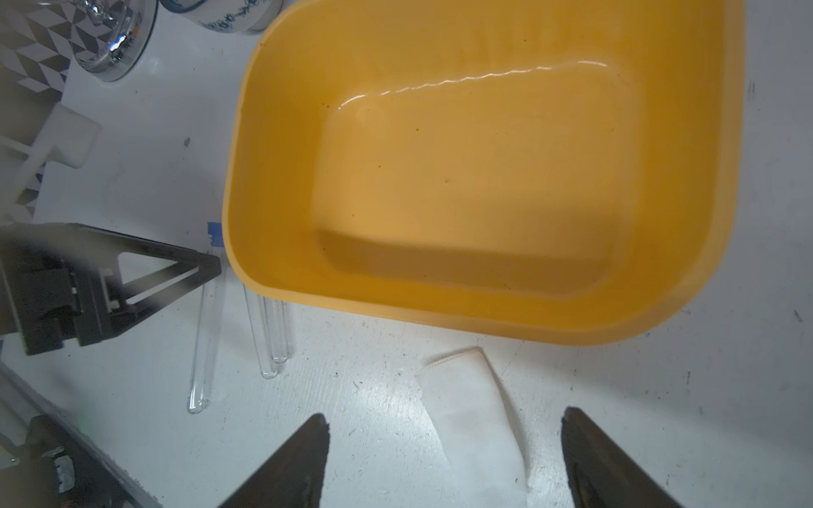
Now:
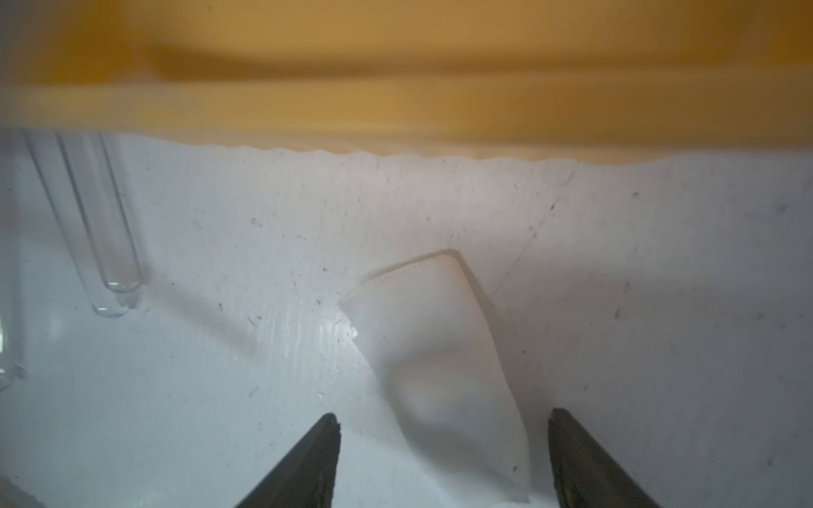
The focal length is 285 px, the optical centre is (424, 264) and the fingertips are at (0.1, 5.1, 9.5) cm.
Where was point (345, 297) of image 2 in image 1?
[416, 372]
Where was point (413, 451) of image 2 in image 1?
[454, 474]
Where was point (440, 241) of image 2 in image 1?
[472, 341]
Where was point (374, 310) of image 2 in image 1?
[435, 380]
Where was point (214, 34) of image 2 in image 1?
[354, 227]
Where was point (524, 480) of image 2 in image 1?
[522, 487]
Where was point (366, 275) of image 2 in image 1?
[429, 359]
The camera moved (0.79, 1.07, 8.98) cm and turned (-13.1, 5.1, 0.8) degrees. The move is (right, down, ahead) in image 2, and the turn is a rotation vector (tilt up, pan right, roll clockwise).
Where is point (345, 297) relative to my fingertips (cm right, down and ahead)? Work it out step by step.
Same point in image 1: (416, 372)
Lens distortion: small
With the camera's turn undone = (416, 372) rotated by (13.1, -5.1, -0.8) degrees = (393, 303)
Parallax in x = 393 - 345 = 48 px
Pixels from centre = 393 - 424 = -31 px
Depth = (focal length * move right - pixels from centre * move ahead) / parallax = (285 * 0.79 - (-31) * 8.98) / 48 = (225.15 - (-278.38)) / 48 = 503.53 / 48 = 10.5 cm
Right of the camera = (x - centre x) * depth / focal length = (345 - 424) * 10.5 / 285 = -2.9 cm
Down from the camera = (y - centre y) * depth / focal length = (297 - 264) * 10.5 / 285 = 1.2 cm
Offset = (right, down, depth) - fingertips = (-2.9, 1.2, 10.5) - (0.1, 5.1, 9.5) = (-3.0, -3.9, 1.0) cm
Between the fingers? no
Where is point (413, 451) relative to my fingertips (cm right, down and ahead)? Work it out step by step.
Same point in image 1: (454, 474)
Lens distortion: small, but non-square pixels can throw off triangulation
Depth by eye: about 10.9 cm
Right of the camera: about -0.5 cm
Down from the camera: about 6.7 cm
Offset = (right, down, depth) - fingertips = (-0.5, 6.7, 10.9) - (0.1, 5.1, 9.5) = (-0.6, 1.6, 1.4) cm
Between the fingers? no
